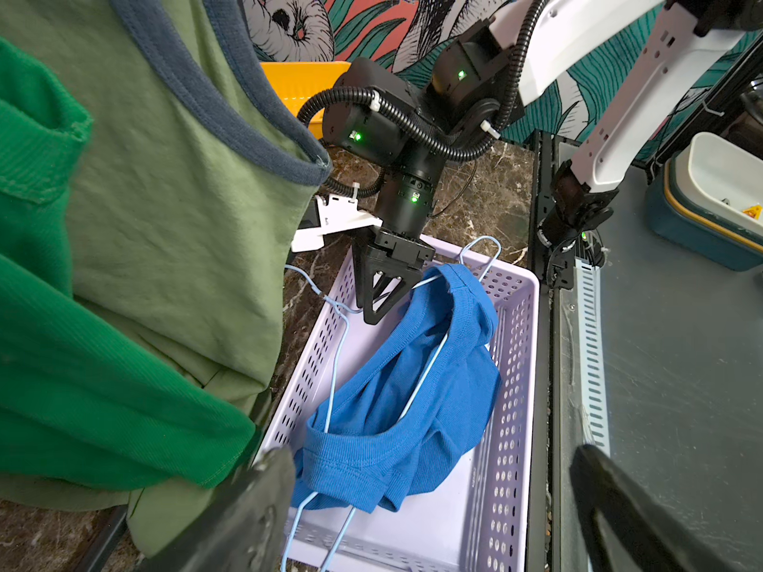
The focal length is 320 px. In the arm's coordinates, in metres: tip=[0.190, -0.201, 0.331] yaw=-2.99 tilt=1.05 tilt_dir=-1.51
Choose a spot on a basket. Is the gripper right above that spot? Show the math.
Basket: at (457, 529)
Where the gripper would land: (388, 486)
Offset right in the picture ≈ 0.081 m
Offset up in the picture ≈ -0.037 m
Picture right, in the arm's axes = (cos(yaw), sin(yaw)) = (cos(-2.99), sin(-2.99)) = (-0.989, -0.151)
Picture up, in the arm's axes = (-sin(yaw), cos(yaw)) = (0.151, -0.989)
Move = offset right * picture right + offset up * picture up = 0.081 * (-0.989, -0.151) + (-0.037) * (0.151, -0.989) = (-0.086, 0.024) m
Goal = tip + move = (0.190, -0.201) + (-0.086, 0.024) = (0.104, -0.177) m
Length of the move = sqrt((-0.086)^2 + 0.024^2) = 0.089 m
Lined up (within 0.02 m)? 0.089 >= 0.02, so no
